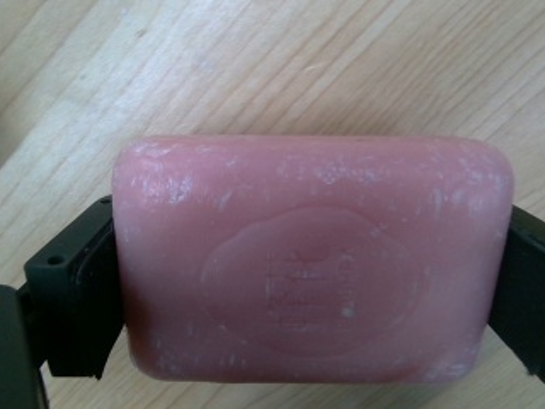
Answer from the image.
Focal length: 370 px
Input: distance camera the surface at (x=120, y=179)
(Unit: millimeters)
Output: About 63 mm.
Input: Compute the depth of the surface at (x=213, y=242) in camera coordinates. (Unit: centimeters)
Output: Roughly 6.3 cm from the viewpoint.
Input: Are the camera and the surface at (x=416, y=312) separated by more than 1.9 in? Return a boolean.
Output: true
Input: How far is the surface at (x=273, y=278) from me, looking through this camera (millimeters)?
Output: Somewhere near 65 mm.
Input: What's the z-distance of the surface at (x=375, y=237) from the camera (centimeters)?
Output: Approximately 6.3 cm.
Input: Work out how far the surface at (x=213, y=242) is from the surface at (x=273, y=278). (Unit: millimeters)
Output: Roughly 12 mm.
